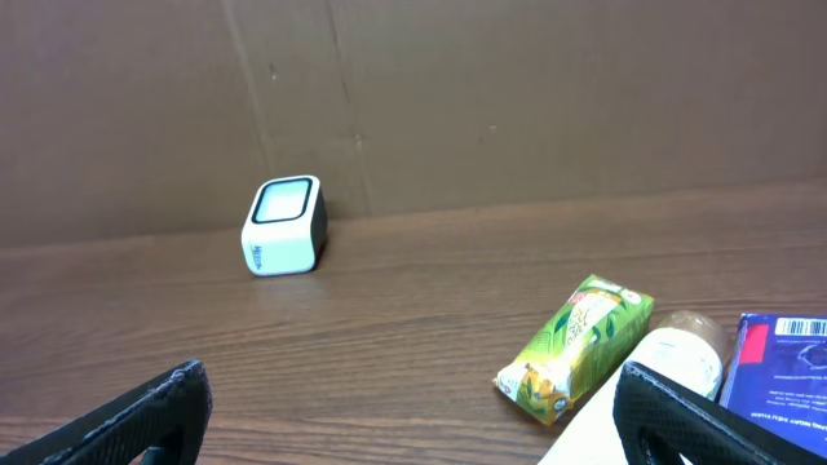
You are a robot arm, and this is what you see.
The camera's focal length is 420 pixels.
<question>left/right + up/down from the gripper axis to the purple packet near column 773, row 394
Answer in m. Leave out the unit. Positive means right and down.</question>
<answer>(0.184, 0.092)</answer>
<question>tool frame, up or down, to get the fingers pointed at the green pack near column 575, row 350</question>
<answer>down</answer>
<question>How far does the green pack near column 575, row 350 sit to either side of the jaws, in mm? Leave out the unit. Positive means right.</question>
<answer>110</answer>
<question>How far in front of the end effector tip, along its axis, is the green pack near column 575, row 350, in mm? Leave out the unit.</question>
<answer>150</answer>
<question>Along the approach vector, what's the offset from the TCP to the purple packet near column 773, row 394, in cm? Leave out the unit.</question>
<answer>8.6</answer>
